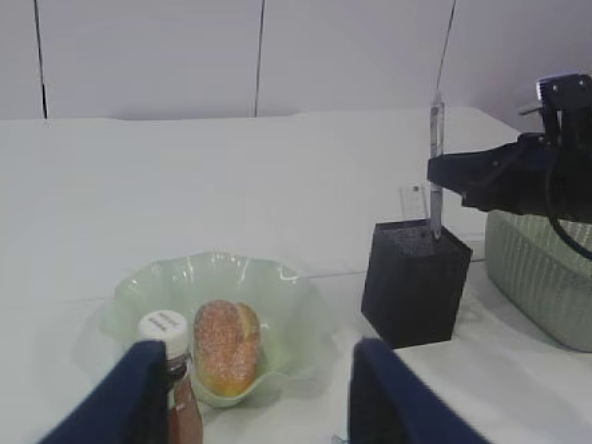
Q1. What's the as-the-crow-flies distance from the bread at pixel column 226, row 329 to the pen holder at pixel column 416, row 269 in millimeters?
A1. ~193 millimetres.

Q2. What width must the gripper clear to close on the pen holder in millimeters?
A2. ~96 millimetres.

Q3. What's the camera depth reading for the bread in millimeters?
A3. ~584 millimetres.

